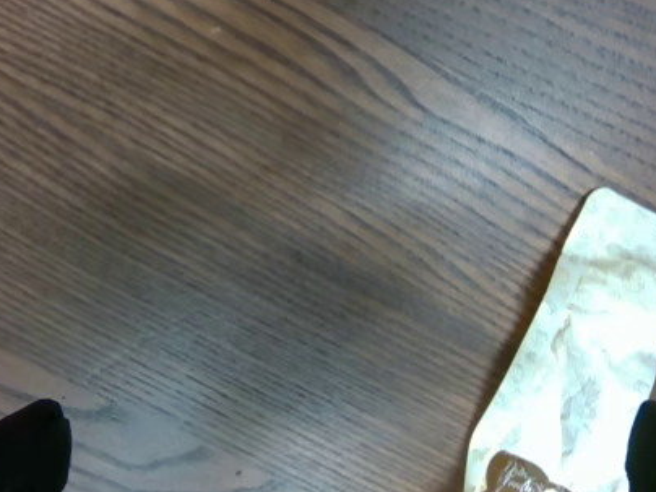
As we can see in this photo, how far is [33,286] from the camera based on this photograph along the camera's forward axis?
0.193 meters

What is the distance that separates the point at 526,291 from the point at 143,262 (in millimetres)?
139

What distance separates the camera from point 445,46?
175 millimetres

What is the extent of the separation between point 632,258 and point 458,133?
0.248 feet

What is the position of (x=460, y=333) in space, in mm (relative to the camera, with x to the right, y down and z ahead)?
(49, 33, 195)

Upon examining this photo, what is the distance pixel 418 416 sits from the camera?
0.202 m

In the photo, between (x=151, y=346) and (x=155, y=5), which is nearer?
(x=155, y=5)

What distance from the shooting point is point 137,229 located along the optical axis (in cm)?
18.8

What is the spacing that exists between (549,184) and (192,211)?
4.97 inches

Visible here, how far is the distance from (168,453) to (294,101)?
14.2 centimetres

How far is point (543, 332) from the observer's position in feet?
0.610

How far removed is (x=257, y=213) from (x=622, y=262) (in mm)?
129

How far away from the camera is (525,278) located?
0.190 m

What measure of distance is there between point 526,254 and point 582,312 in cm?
2.7

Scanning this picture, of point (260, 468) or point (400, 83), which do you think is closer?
point (400, 83)

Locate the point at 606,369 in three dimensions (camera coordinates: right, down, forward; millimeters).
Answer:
(97, 43, 179)

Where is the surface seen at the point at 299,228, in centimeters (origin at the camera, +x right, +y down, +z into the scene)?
(-1.0, -0.6, 18.8)

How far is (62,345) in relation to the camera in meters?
0.198

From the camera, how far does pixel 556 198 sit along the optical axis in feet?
0.605

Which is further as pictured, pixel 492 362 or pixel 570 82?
pixel 492 362

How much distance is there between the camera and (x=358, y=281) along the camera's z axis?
191 mm
